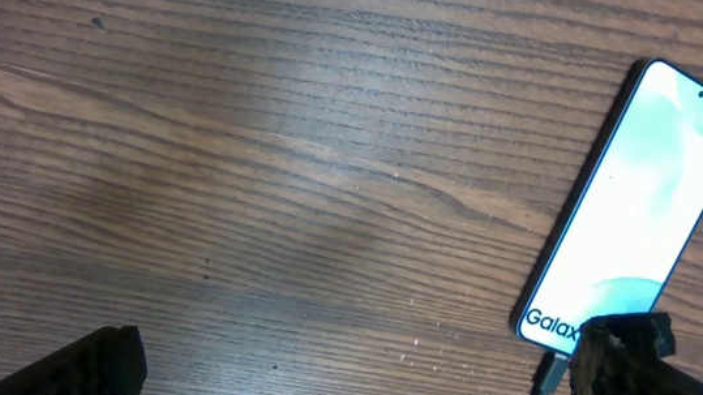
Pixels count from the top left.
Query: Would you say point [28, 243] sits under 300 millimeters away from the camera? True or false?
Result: true
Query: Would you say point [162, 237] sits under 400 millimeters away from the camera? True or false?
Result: true
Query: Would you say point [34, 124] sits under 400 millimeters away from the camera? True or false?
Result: true
